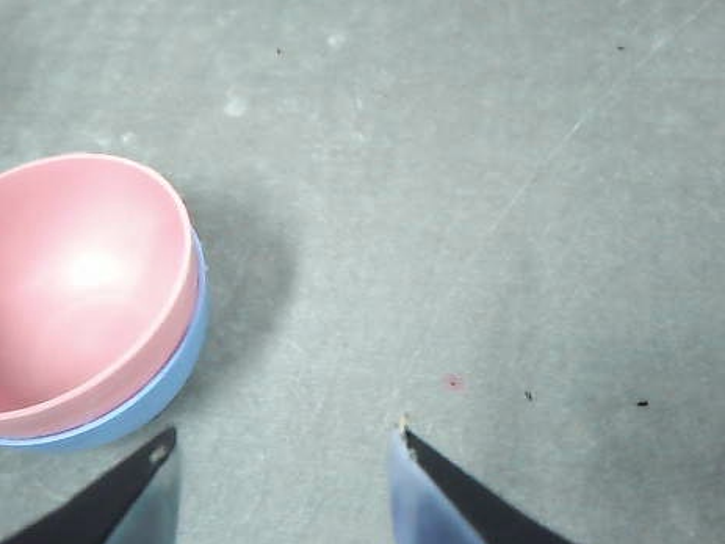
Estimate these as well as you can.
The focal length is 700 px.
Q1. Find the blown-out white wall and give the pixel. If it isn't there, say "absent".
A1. absent

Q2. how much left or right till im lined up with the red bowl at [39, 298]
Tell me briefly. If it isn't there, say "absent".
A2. Should be 138 mm to the left.

